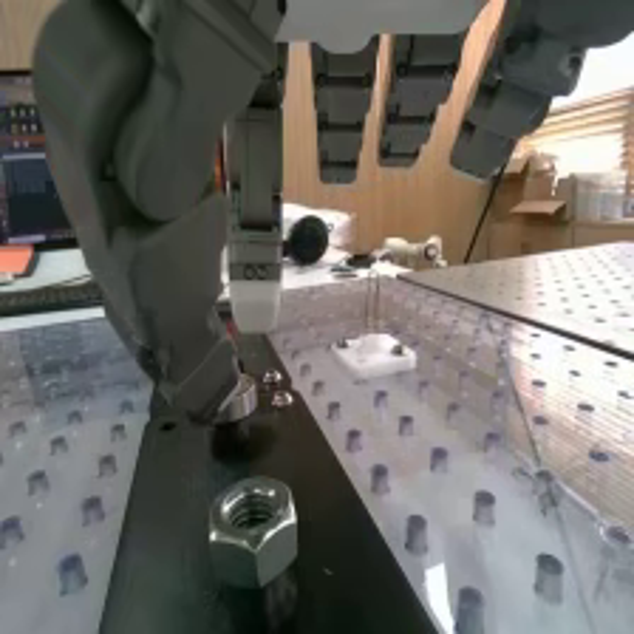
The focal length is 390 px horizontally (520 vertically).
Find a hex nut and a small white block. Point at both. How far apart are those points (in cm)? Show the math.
Hex nut: at (256, 530), depth: about 7.9 cm
Small white block: at (375, 355), depth: about 22.0 cm
Gap in the image plane: about 4.7 cm
Depth gap = 22.0 - 7.9 = 14.1 cm
Straight-line distance = sqrt(gap in the image plane^2 + depth gap^2) = sqrt(4.7^2 + 14.1^2) = 14.9 cm
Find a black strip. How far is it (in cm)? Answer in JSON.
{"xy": [332, 516], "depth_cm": 10.9}
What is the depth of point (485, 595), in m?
0.094
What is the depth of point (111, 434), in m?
0.178
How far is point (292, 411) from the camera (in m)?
0.166
